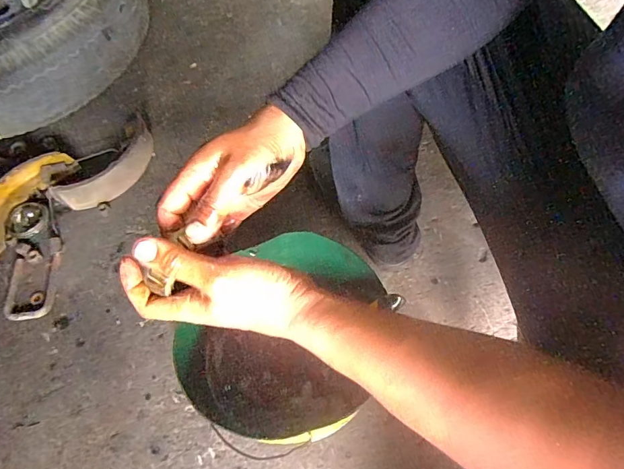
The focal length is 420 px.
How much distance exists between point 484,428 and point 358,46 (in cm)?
30.1

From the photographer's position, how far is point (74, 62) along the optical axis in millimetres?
896

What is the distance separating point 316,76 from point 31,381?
2.328ft

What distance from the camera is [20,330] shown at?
0.746 m

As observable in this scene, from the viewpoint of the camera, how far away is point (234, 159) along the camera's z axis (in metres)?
0.335

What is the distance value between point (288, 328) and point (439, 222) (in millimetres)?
558

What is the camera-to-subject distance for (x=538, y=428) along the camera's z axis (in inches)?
9.28

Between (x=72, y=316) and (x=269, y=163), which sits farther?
(x=72, y=316)

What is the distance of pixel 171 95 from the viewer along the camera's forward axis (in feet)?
3.230

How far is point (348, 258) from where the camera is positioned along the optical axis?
1.987 ft

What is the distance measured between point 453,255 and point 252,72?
0.661 metres

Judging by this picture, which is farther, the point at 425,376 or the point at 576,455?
the point at 425,376

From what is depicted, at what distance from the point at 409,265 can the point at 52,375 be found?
25.81 inches

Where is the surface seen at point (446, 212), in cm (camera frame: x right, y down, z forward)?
(26.1, -4.3, 82.1)

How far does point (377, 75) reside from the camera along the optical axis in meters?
0.368

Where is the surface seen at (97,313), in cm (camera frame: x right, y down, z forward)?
(-39.4, 14.5, 75.8)

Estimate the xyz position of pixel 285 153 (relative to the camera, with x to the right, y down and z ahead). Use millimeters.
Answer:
(-23, -69, 354)

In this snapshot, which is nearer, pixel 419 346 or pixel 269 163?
pixel 419 346

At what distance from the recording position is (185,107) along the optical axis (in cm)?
98.1

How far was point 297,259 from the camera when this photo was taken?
611 mm

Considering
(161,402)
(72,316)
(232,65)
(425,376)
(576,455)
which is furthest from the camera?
(232,65)

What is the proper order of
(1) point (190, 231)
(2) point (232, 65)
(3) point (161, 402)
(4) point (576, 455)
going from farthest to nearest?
1. (2) point (232, 65)
2. (3) point (161, 402)
3. (1) point (190, 231)
4. (4) point (576, 455)

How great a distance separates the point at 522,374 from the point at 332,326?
0.411 feet
